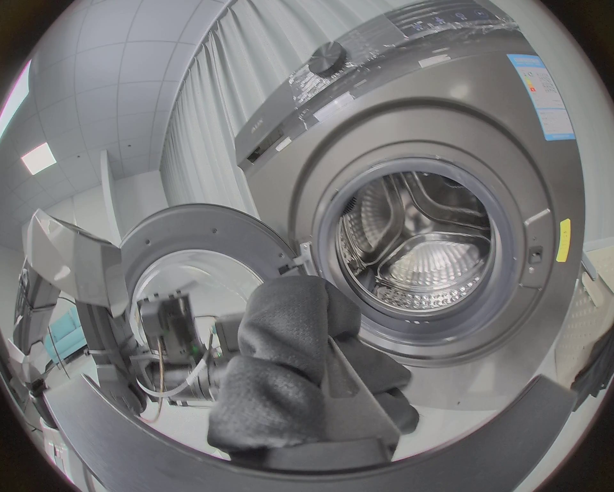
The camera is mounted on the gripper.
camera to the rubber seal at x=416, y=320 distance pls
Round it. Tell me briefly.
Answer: About 29 cm from the camera.
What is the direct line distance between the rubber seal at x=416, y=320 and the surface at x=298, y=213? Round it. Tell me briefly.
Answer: About 33 cm.
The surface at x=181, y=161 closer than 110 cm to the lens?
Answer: No
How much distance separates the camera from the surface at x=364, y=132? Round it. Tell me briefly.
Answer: Roughly 19 cm.
